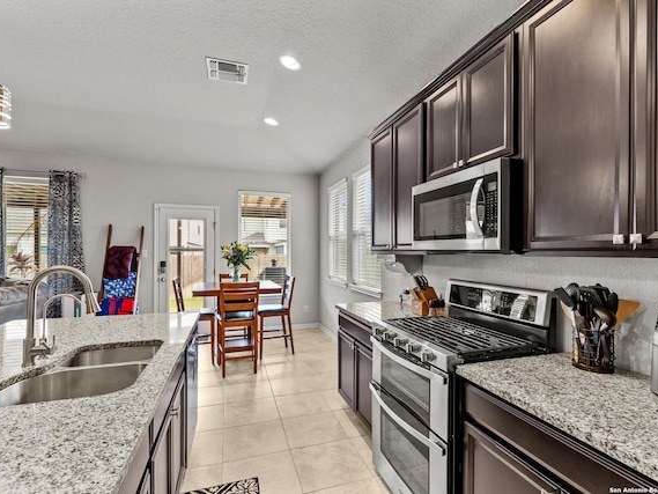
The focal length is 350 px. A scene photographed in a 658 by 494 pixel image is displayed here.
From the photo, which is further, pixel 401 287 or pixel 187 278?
pixel 187 278

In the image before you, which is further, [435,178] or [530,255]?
[435,178]

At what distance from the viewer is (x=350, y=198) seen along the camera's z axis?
4.49 metres

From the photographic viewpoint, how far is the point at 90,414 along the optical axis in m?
1.00

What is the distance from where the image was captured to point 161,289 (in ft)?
17.2

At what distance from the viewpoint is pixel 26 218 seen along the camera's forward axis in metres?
4.88

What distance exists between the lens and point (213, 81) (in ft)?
11.0

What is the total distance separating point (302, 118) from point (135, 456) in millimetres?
3624

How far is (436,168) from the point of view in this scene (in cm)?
204

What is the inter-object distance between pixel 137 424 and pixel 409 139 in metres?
2.12

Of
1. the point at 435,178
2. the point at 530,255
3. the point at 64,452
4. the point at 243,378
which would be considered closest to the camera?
the point at 64,452

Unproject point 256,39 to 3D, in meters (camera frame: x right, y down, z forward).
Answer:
(-0.55, -1.58, 2.66)

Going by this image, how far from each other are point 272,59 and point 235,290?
2294mm

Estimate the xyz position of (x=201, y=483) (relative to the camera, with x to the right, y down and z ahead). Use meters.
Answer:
(-0.74, 1.38, 2.05)

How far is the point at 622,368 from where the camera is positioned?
132 centimetres

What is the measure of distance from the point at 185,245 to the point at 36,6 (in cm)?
338

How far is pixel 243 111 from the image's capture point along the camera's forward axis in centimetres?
405

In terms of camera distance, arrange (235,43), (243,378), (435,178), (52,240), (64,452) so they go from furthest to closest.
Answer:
1. (52,240)
2. (243,378)
3. (235,43)
4. (435,178)
5. (64,452)

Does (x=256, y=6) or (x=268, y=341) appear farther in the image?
(x=268, y=341)

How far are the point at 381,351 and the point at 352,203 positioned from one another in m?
2.74

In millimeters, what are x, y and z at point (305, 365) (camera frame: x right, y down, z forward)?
(-263, 1367, 4026)

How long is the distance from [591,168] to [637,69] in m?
0.30

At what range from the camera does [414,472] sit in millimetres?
1655
